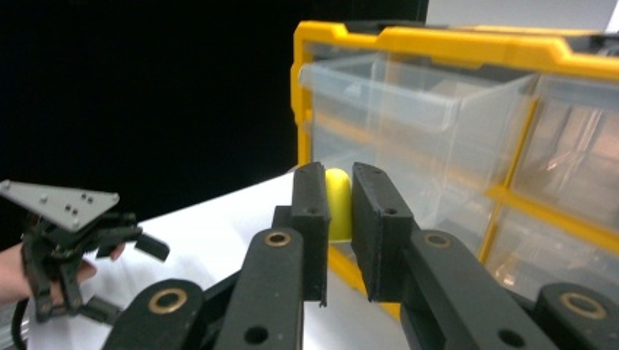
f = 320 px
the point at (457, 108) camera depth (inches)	5.8
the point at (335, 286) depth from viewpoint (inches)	16.7
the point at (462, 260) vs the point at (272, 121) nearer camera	point at (462, 260)
